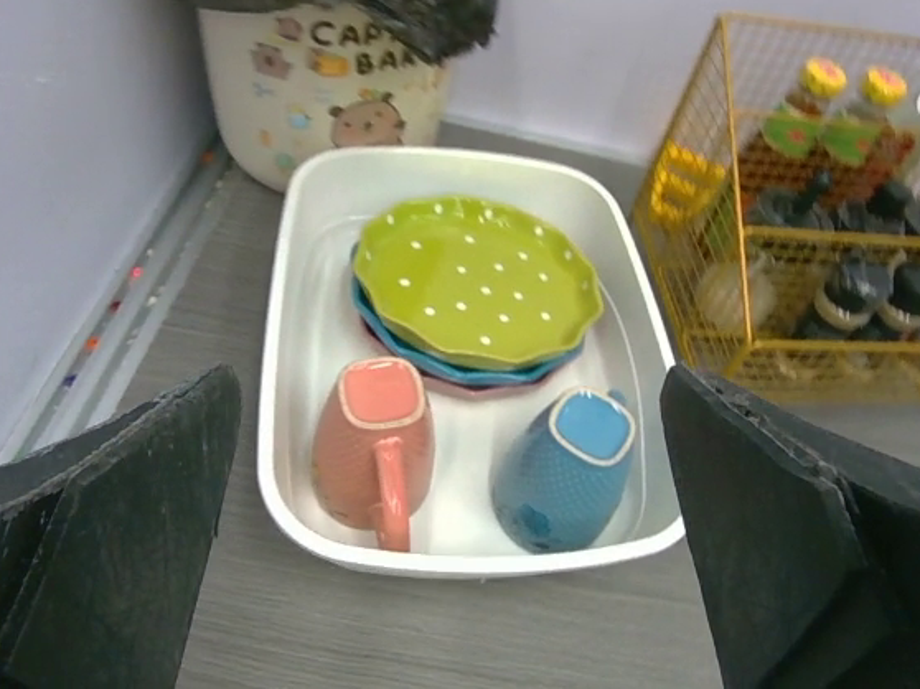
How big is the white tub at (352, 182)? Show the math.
Real size ~ 27.6 cm
Opposite edges: (262, 363), (671, 363)
Apparent size = 671 - 262 = 409 px
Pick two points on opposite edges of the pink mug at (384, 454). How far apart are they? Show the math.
Real size ~ 7.3 cm
Opposite edges: (312, 454), (432, 454)
Apparent size = 432 - 312 = 120 px
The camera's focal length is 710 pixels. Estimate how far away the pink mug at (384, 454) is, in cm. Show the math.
Depth = focal length * real size / apparent size = 710 * 7.3 / 120 = 43.2 cm
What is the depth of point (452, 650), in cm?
43.0
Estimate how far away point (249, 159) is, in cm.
63.1
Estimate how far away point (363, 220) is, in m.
0.616
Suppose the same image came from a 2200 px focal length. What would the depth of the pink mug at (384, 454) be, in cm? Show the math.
Depth = focal length * real size / apparent size = 2200 * 7.3 / 120 = 133.8 cm
